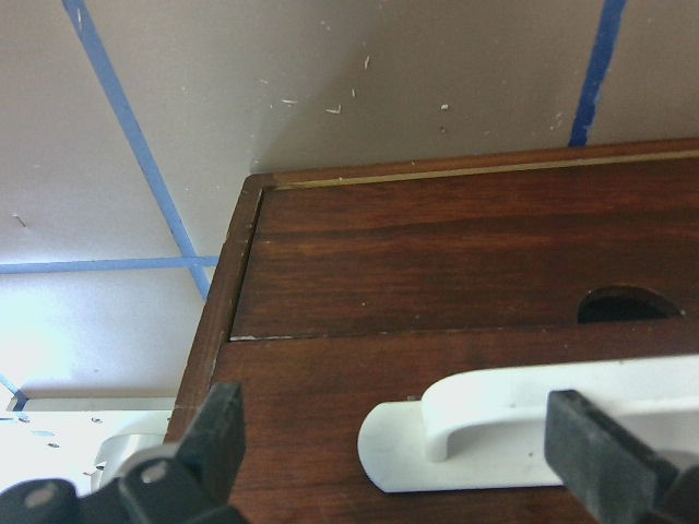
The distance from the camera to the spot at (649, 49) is 9 inches.
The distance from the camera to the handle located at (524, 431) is 6 inches.
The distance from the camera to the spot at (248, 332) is 8 inches.
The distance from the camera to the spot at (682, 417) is 6 inches.
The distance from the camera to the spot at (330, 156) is 11 inches.
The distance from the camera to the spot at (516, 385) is 6 inches.
